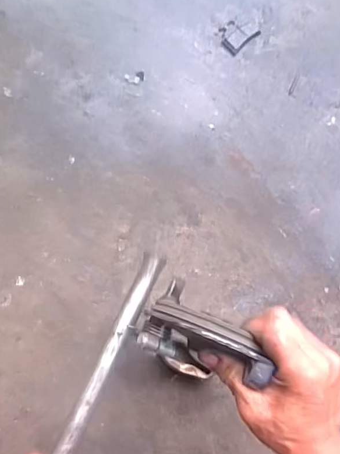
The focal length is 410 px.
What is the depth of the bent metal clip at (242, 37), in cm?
54.9
